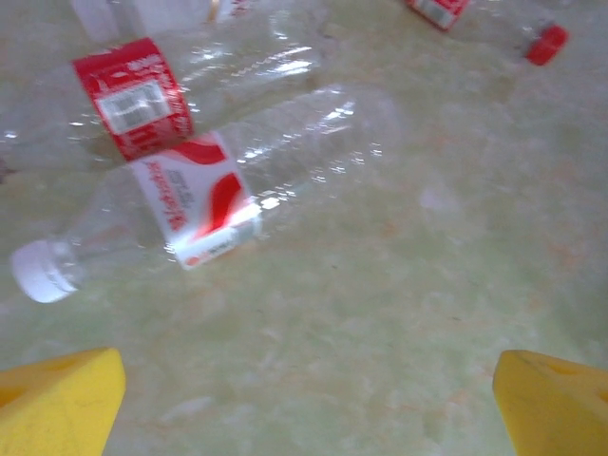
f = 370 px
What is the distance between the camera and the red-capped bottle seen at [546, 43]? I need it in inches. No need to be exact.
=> 12
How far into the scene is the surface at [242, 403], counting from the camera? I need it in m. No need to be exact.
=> 0.22
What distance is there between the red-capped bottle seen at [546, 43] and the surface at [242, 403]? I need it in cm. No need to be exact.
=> 35
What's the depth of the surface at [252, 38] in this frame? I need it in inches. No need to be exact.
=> 11
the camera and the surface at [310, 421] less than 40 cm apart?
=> Yep.
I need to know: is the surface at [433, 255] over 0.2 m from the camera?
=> Yep.
